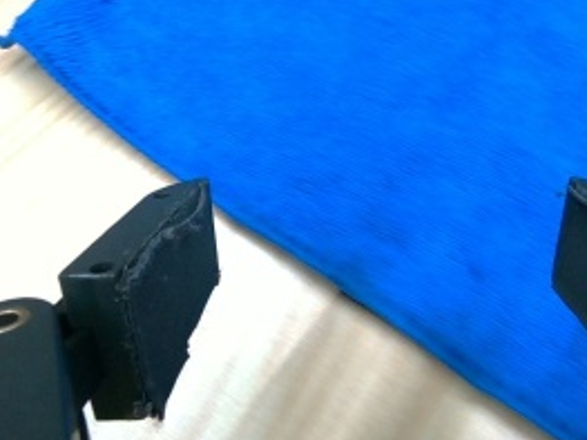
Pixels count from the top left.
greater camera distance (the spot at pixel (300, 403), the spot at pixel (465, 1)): the spot at pixel (465, 1)
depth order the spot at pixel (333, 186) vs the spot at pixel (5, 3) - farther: the spot at pixel (5, 3)
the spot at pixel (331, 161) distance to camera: 6 inches
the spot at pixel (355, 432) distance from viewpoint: 5 inches
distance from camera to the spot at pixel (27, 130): 7 inches
